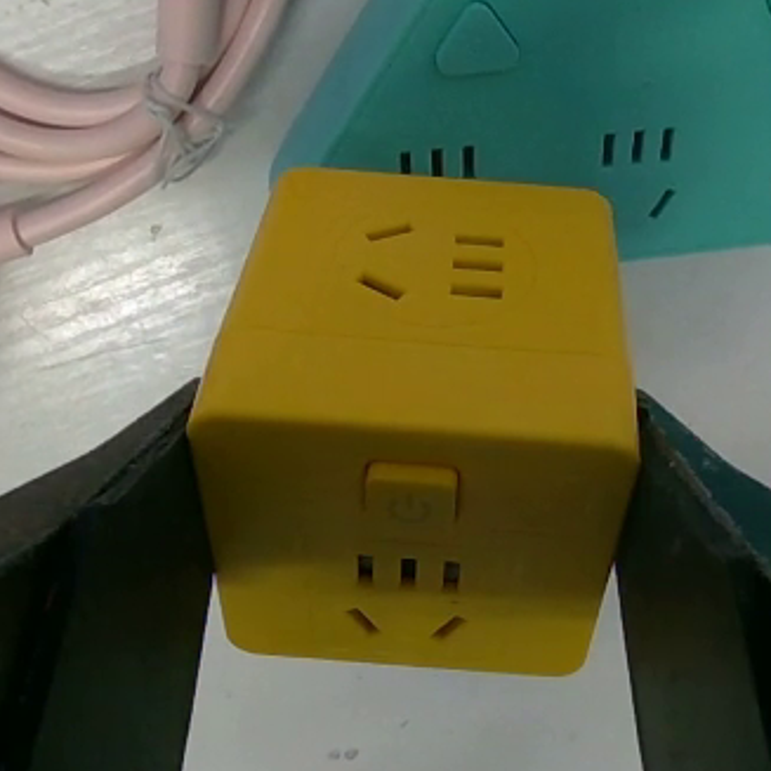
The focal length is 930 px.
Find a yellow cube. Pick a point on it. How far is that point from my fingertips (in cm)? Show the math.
Where the fingertips would meet: pixel (426, 405), depth ≈ 14.9 cm
Yellow cube: pixel (411, 425), depth ≈ 11.6 cm
Forward = object depth - fingertip depth = 11.6 - 14.9 = -3.3 cm
Right of the fingertips ≈ -0.1 cm
Down from the fingertips ≈ -0.1 cm
Distance = √(forward² + right² + down²) = √((-3.3)² + (-0.1)² + (-0.1)²) = 3.3 cm
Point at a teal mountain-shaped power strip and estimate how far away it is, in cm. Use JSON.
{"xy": [625, 5], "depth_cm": 17.2}
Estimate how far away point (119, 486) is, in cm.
9.8
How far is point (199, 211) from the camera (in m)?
0.21
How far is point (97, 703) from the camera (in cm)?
9.1
